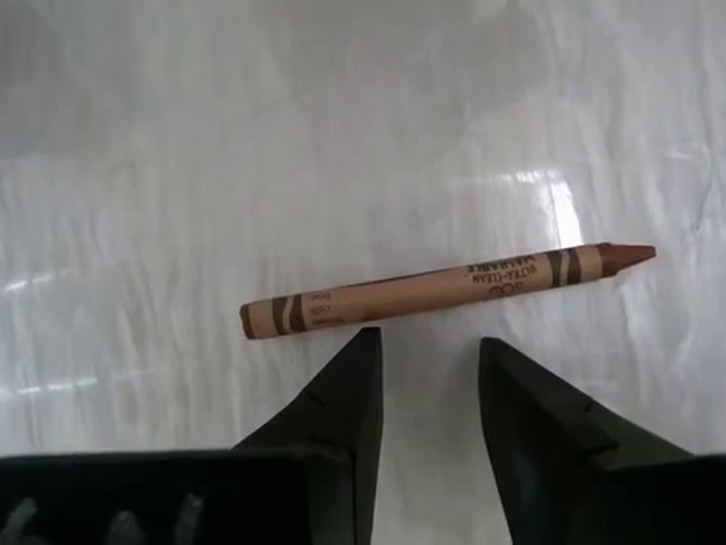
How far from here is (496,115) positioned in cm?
11.0

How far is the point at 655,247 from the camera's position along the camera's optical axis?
104mm

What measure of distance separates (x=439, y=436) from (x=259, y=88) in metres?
0.09

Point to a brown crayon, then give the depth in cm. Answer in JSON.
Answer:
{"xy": [446, 288], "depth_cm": 10.7}

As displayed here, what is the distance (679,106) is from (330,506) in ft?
0.37

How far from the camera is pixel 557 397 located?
77mm

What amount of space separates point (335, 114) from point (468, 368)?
65 mm

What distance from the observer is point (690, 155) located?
10.5cm

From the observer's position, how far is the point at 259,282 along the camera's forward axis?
0.11 metres

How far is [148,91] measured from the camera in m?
0.12

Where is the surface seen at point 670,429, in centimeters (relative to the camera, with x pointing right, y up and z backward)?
(6.6, -3.4, -10.1)

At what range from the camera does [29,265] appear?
0.386 feet

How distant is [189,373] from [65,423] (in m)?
0.03

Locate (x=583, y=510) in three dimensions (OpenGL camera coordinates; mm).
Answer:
(30, -33, -65)

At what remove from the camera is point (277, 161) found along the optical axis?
114 mm

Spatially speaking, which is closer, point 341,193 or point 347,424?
point 347,424
